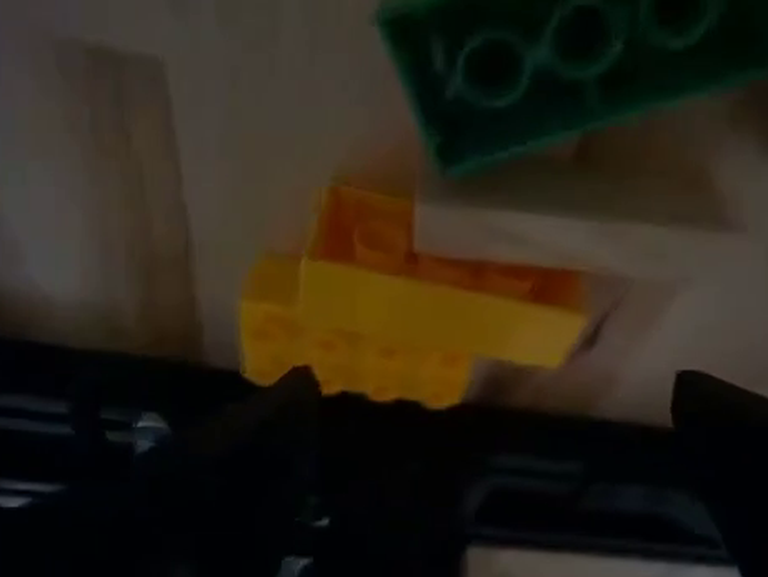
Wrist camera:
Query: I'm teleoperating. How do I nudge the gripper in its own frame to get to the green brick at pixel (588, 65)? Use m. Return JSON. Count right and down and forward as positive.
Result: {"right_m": 0.012, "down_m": -0.062, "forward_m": 0.004}
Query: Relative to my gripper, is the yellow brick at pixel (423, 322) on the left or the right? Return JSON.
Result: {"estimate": "left"}
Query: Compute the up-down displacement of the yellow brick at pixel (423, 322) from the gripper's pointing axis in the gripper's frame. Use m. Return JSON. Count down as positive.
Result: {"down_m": -0.010}
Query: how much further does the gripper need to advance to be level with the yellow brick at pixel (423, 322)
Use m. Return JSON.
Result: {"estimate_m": 0.017}
